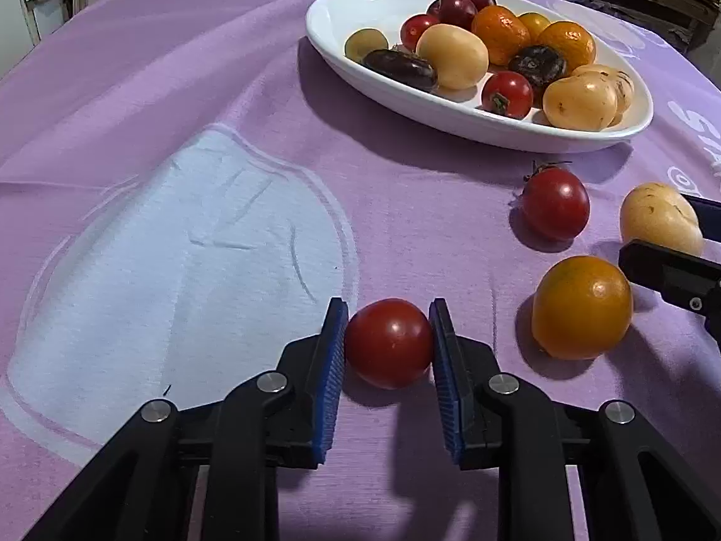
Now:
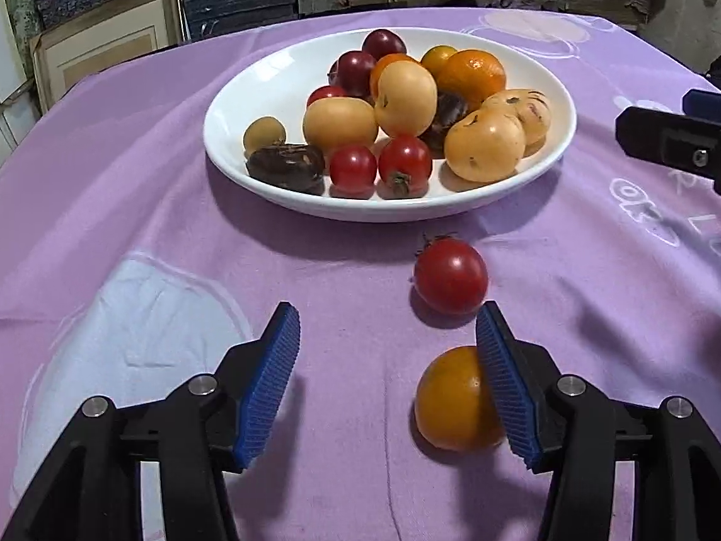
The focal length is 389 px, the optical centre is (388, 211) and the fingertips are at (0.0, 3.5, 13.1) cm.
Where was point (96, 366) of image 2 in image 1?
[154, 235]
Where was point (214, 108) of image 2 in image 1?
[320, 8]
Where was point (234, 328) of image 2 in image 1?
[329, 217]
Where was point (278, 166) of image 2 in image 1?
[400, 68]
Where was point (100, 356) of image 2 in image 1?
[161, 225]
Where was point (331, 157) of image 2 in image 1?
[442, 75]
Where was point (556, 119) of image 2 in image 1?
[636, 101]
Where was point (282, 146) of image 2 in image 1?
[401, 51]
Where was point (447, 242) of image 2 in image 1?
[555, 171]
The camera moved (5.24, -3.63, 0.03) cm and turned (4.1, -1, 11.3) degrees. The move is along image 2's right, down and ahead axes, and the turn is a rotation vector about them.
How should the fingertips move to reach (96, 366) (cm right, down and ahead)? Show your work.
Same point in image 1: (154, 235)
Lens distortion: too large to triangulate
Depth ≈ 13.6 cm
Right of the camera ≈ -14.0 cm
Down from the camera ≈ 7.4 cm
From the fingertips = (right, down, depth) - fingertips = (-14.0, 7.4, 13.6) - (0.0, 3.5, 13.1) = (-14.0, 3.9, 0.5) cm
Would closing now pinch that exact spot? no
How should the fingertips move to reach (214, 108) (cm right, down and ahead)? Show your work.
Same point in image 1: (320, 8)
Lens distortion: large, but it mostly cancels out here
With the camera's turn undone = (320, 8) rotated by (-4.1, 1, -11.3) degrees = (295, 58)
Shift in x = 295 - 214 = 81 px
Pixels from centre = 295 - 388 = -93 px
Depth = (focal length · move right - pixels from centre · move ahead) / shift = (389 · 5.24 - (-93) · 0.03) / 81 = (2038.36 - (-2.79)) / 81 = 2041.15 / 81 = 25.2 cm
Right of the camera ≈ -12.5 cm
Down from the camera ≈ -7.4 cm
From the fingertips = (right, down, depth) - fingertips = (-12.5, -7.4, 25.2) - (0.0, 3.5, 13.1) = (-12.5, -10.9, 12.1) cm
Would closing now pinch that exact spot? no
